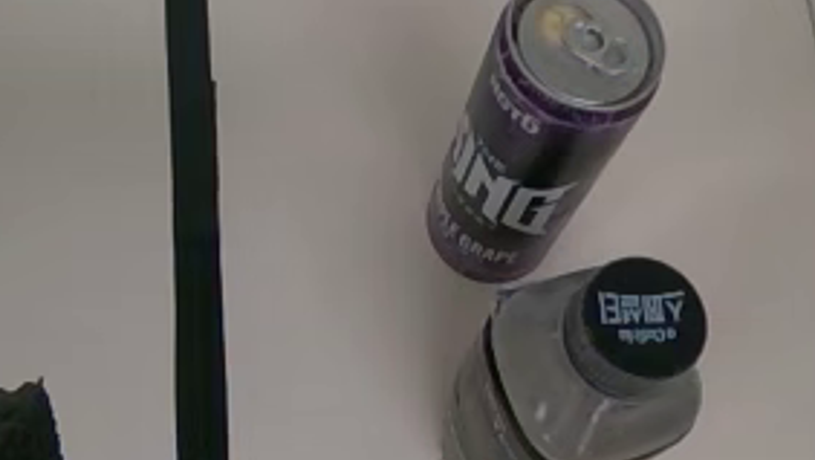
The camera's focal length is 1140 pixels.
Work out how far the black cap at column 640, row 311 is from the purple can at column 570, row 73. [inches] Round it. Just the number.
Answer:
3
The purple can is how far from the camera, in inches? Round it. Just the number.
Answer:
14
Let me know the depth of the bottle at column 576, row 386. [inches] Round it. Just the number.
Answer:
13
